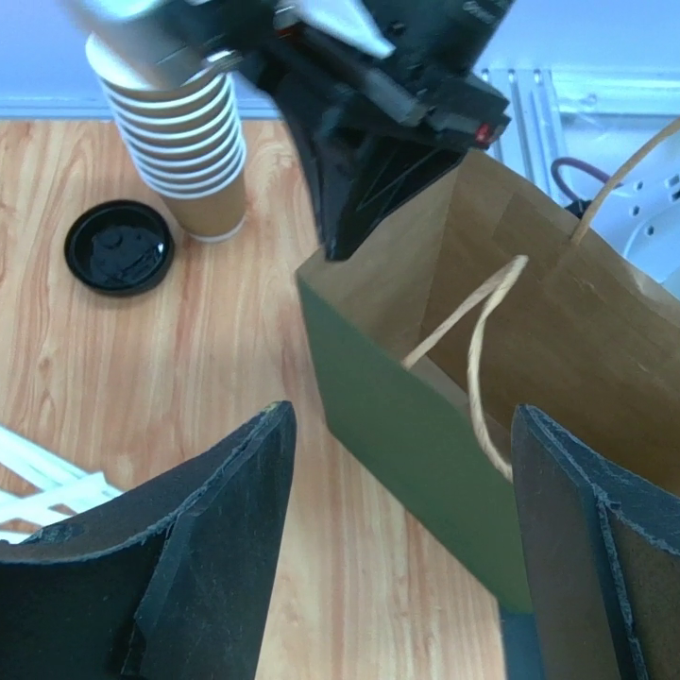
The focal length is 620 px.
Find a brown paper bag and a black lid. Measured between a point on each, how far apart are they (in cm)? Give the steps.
Brown paper bag: at (479, 225), depth ≈ 36.4 cm
Black lid: at (118, 239), depth ≈ 55.3 cm
Gap across the image ≈ 30.5 cm
Depth gap = 55.3 - 36.4 = 18.9 cm
Straight-line distance = √(gap across the image² + depth gap²) = √(30.5² + 18.9²) = 35.9 cm
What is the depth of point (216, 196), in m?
0.507
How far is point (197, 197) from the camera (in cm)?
49.3
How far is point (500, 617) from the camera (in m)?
0.479
